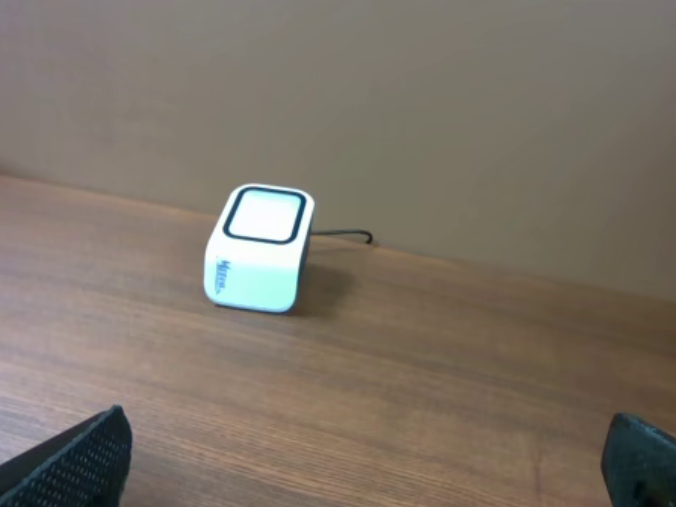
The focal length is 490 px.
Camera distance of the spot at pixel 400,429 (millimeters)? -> around 353 mm
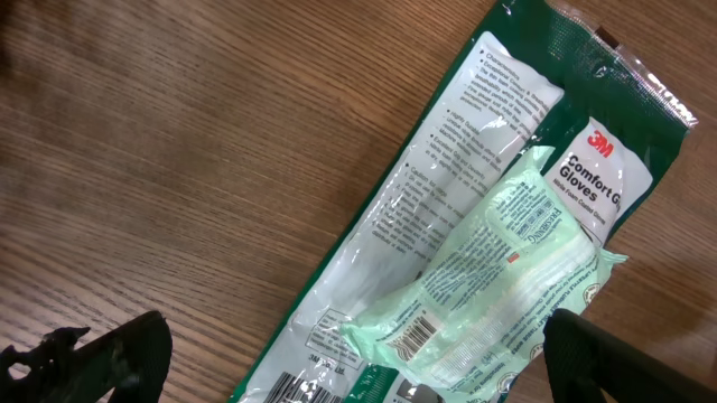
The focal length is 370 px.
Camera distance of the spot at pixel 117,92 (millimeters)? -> around 172 mm
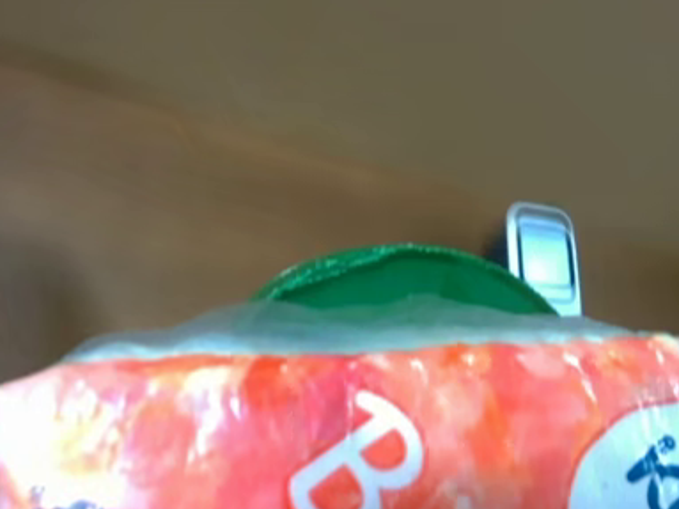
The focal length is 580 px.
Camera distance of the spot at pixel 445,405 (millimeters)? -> around 60 mm
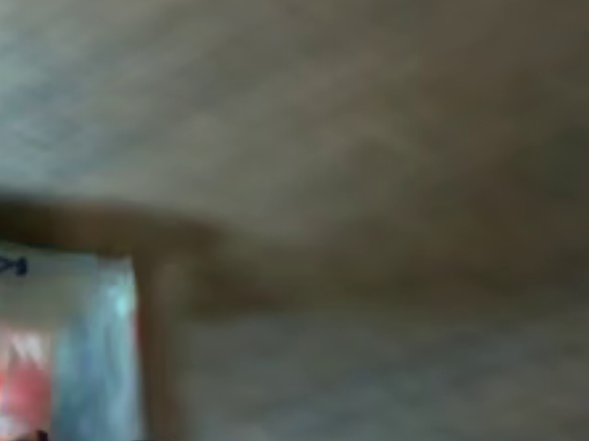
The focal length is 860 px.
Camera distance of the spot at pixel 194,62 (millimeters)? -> around 103 mm
